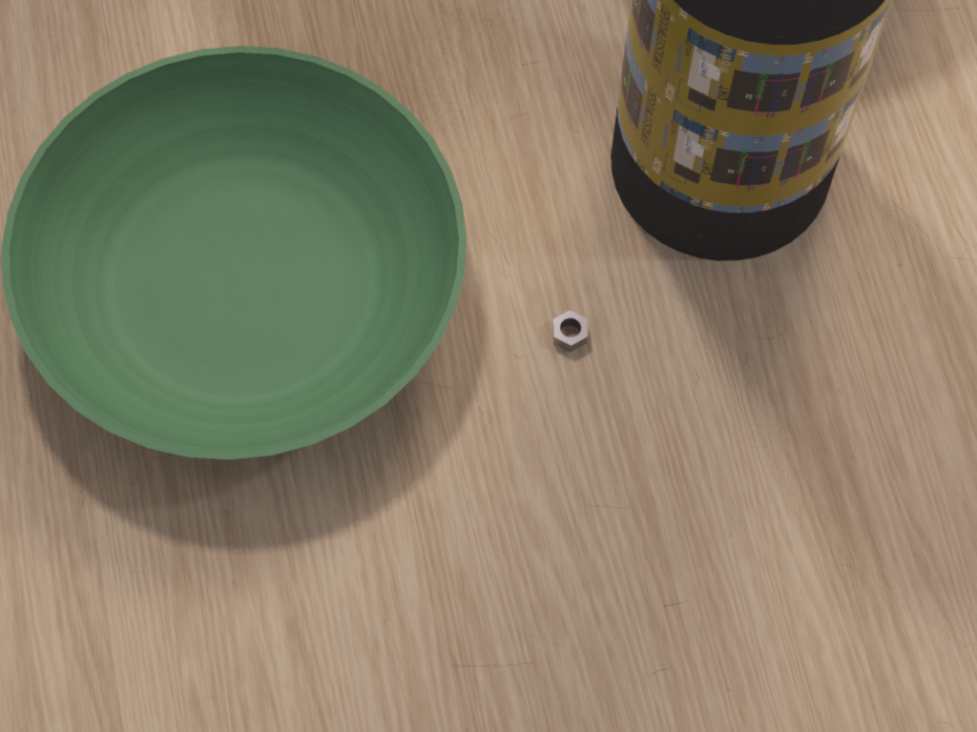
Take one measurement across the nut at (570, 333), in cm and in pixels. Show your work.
Actual size ≈ 1.6 cm
Endpoints: (570, 310), (570, 352)
Size in the image = 352 - 310 = 42 px
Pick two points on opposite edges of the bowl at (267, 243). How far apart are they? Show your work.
Actual size ≈ 17.1 cm
Endpoints: (9, 308), (459, 196)
Size in the image = sqrt((459 - 9)^2 + (308 - 196)^2) = 464 px
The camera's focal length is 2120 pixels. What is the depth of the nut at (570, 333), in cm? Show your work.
Depth = focal length * actual size / size in the image = 2120 * 1.6 / 42 = 80.8 cm
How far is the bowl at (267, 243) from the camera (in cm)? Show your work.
Depth = focal length * actual size / size in the image = 2120 * 17.1 / 464 = 78.1 cm
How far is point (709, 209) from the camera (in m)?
0.790
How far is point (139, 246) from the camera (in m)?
0.821
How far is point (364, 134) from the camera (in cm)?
82.3
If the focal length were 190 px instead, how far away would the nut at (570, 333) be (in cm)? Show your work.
Depth = focal length * actual size / size in the image = 190 * 1.6 / 42 = 7.2 cm
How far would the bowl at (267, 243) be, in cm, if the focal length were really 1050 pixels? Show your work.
Depth = focal length * actual size / size in the image = 1050 * 17.1 / 464 = 38.7 cm
